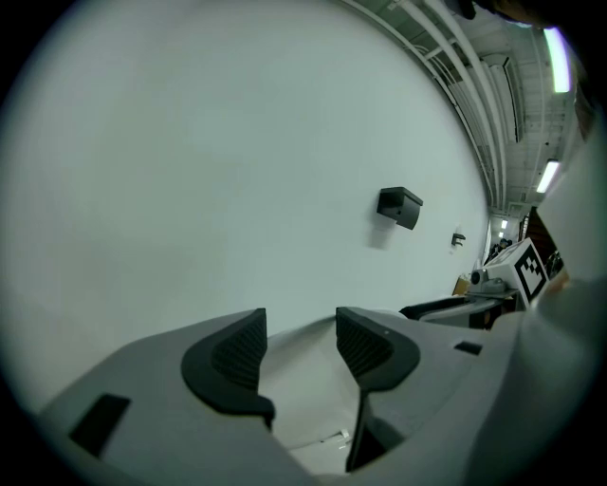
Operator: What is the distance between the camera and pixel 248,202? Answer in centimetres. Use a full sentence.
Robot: The distance from the camera to pixel 248,202 is 38.0 cm.
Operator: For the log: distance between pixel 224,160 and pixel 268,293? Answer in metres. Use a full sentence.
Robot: In the real scene, pixel 224,160 and pixel 268,293 are separated by 0.425 m, point to point.
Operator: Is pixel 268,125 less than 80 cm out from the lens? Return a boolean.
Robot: true
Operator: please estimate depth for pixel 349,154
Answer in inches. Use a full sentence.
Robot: Relative to the camera, pixel 349,154 sits at a depth of 17.7 in.
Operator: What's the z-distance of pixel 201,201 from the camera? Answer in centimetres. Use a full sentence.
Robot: In this image, the depth of pixel 201,201 is roughly 33.5 cm.
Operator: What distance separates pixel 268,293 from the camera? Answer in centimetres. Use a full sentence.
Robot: The range from the camera to pixel 268,293 is 45.0 cm.
